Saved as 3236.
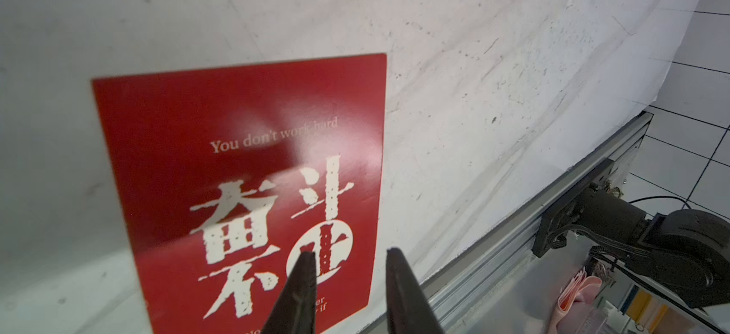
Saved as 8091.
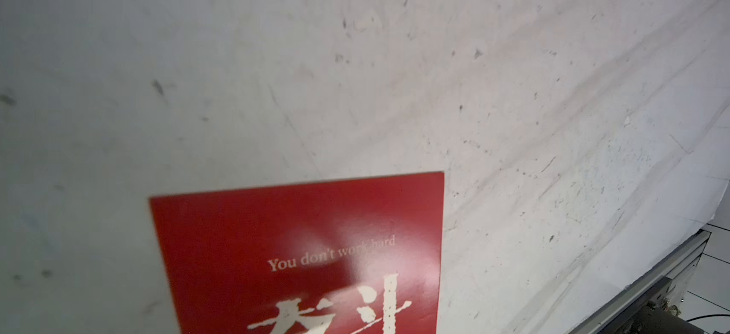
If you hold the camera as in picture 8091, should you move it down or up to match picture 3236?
down
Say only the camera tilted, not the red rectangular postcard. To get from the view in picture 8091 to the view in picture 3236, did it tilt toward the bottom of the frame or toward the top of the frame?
toward the bottom of the frame
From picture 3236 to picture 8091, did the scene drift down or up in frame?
down
